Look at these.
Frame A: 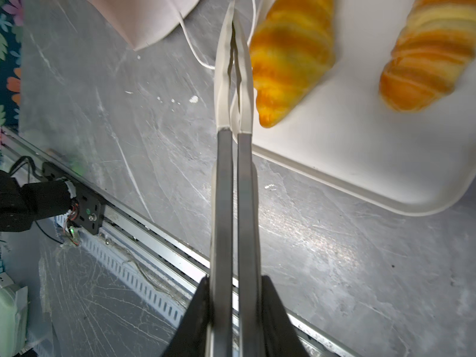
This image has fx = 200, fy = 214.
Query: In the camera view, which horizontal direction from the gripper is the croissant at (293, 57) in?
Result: Right.
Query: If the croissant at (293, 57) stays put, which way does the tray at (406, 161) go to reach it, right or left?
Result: Left.
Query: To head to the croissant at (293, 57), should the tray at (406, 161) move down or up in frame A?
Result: Up.
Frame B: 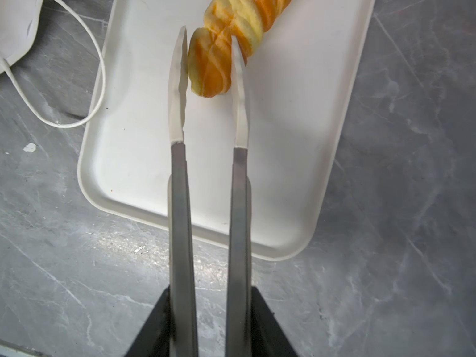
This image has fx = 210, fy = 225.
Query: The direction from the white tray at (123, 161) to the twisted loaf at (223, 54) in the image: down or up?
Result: Up.
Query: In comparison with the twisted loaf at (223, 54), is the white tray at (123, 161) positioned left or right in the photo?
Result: Left.
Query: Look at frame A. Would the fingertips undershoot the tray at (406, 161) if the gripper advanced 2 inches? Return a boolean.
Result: True
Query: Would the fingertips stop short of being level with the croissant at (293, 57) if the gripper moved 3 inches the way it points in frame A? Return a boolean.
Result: True
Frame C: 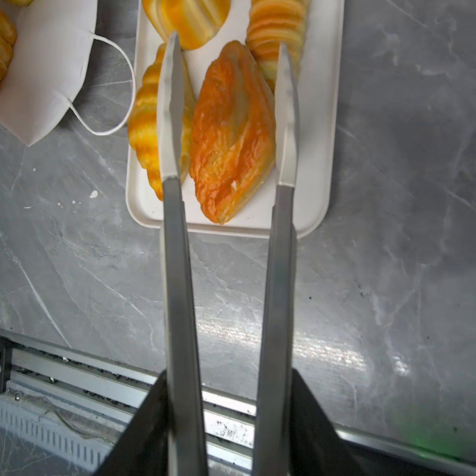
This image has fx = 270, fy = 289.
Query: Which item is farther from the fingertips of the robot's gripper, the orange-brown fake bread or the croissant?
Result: The croissant.
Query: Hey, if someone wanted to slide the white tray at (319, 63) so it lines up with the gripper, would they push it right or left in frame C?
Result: Left.
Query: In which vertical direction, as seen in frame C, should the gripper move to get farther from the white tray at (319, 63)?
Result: Down.
